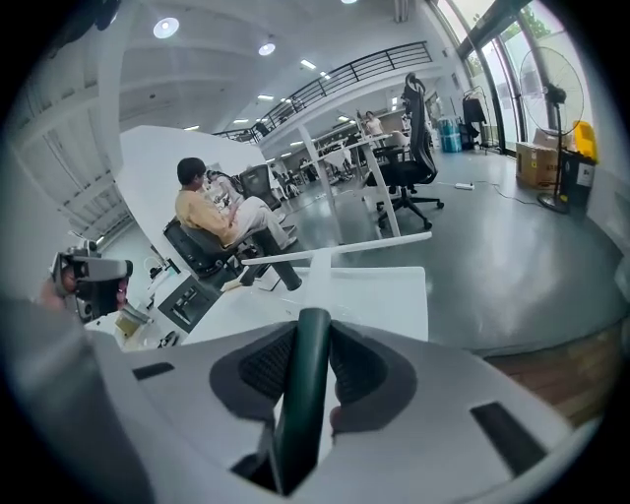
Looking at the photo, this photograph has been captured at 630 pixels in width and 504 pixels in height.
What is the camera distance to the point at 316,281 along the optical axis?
115mm

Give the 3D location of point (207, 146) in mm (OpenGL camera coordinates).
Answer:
(-2706, 2603, -2805)

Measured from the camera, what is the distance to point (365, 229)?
1.349 metres

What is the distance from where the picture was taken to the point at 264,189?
5.678ft

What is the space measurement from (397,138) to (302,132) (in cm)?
412.4

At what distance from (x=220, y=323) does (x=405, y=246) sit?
112.7 centimetres

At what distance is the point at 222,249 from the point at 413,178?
1.619m

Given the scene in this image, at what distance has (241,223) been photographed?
1226mm

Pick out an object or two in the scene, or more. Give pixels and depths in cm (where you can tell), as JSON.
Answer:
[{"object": "dark green handle", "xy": [302, 384], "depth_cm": 7.0}, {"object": "blade", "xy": [366, 245]}]

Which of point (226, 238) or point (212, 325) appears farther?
point (226, 238)

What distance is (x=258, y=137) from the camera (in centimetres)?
517.9

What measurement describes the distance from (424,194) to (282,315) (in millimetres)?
1918

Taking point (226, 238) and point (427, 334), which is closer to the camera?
point (427, 334)

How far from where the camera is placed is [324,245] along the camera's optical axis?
1431 mm

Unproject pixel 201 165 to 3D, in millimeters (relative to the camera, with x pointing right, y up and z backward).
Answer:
(-852, 628, -869)

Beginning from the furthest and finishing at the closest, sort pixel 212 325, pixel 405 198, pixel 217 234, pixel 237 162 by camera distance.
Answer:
1. pixel 237 162
2. pixel 405 198
3. pixel 217 234
4. pixel 212 325

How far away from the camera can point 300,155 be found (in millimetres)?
5143

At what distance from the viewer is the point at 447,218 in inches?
38.41
